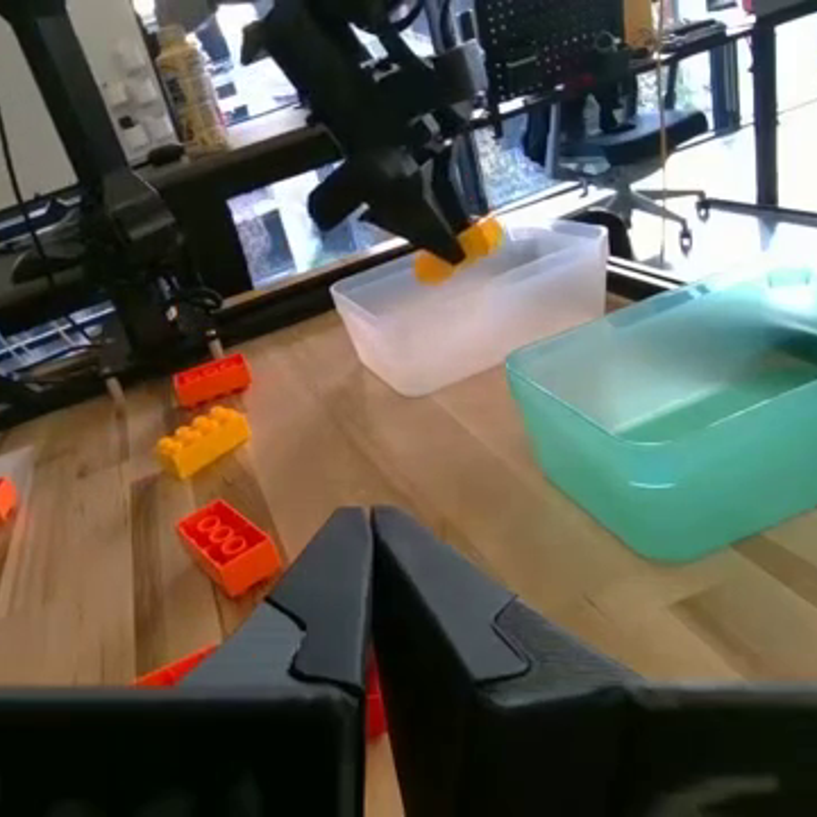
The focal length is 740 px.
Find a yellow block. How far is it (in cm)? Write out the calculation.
Location: (221, 432)
Edges: (162, 466), (243, 415)
Size in the image = sqrt((243 - 162)**2 + (466 - 415)**2) = 96 px
Real size ~ 6.9 cm
Depth = focal length * real size / size in the image = 740 * 6.9 / 96 = 53.2 cm
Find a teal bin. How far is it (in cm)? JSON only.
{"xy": [745, 452], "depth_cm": 29.2}
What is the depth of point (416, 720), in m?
0.077
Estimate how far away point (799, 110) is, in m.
3.561
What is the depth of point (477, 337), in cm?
52.1
